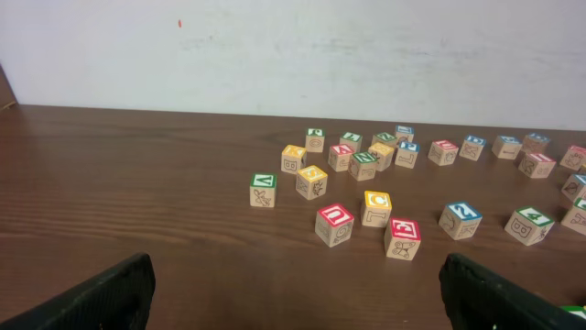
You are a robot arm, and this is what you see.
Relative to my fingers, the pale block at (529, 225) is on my right.
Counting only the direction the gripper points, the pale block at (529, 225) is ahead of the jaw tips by 8in.
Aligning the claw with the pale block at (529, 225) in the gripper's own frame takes 10in right and 5in down.
